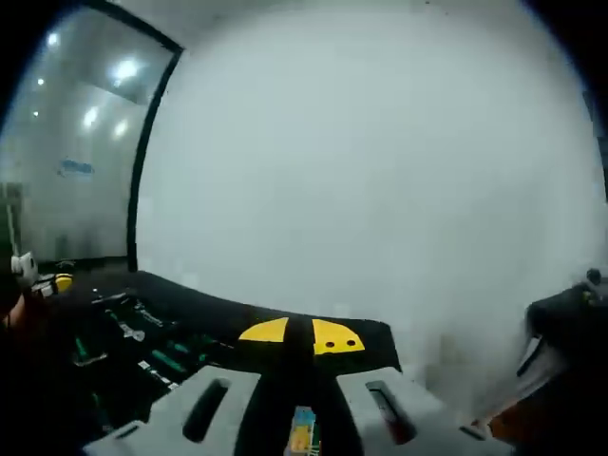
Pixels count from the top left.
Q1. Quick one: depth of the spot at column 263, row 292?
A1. Close to 24.9 in.

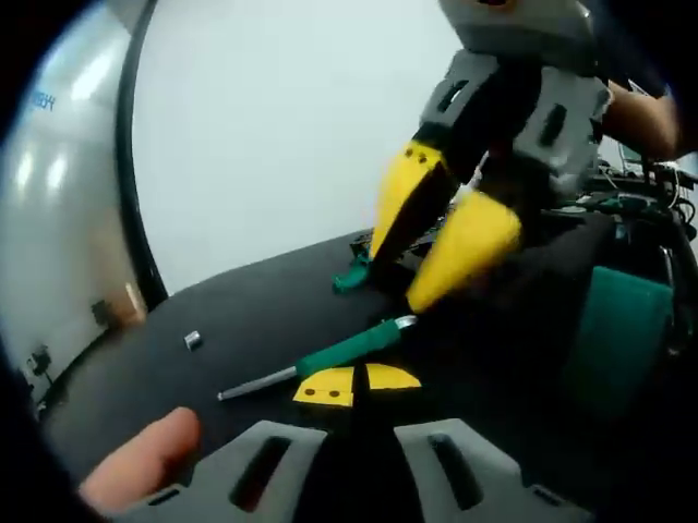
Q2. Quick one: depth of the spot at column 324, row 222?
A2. Close to 22.7 in.

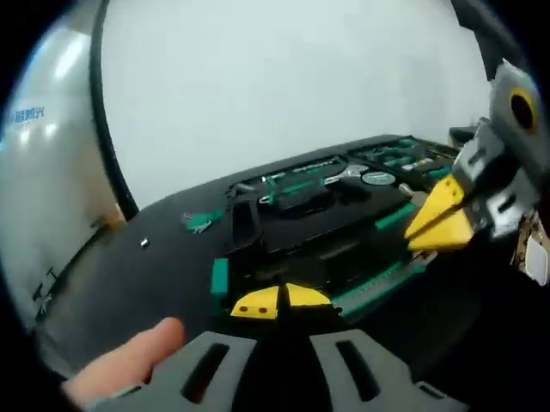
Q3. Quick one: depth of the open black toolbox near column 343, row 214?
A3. Close to 7.7 in.

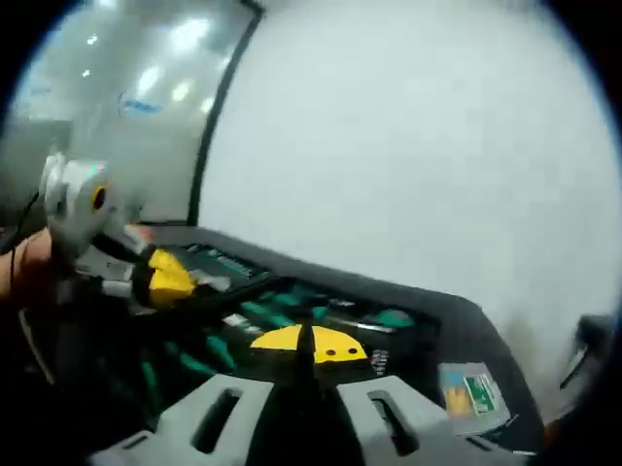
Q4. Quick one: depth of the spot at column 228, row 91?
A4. Close to 30.8 in.

